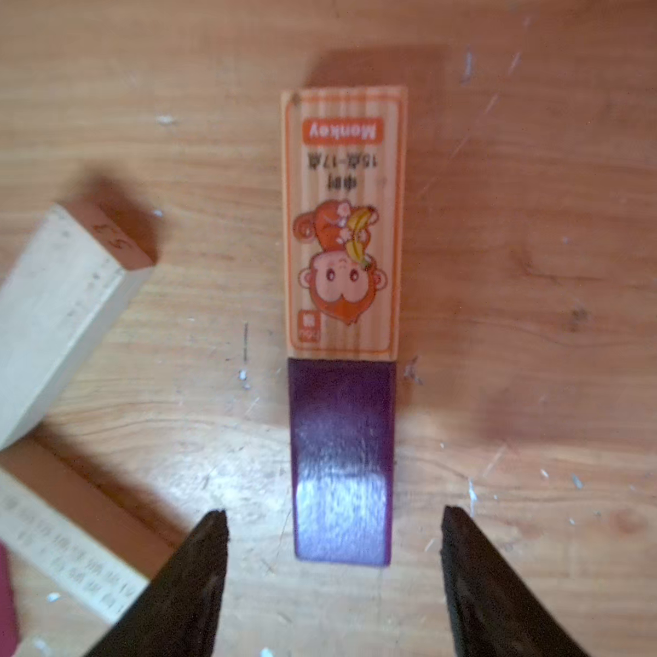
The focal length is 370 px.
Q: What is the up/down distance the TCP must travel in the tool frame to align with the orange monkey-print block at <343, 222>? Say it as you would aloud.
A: seven centimetres up
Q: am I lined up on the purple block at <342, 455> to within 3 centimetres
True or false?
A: true
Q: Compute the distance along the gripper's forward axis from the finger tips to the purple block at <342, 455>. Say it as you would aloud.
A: one centimetre
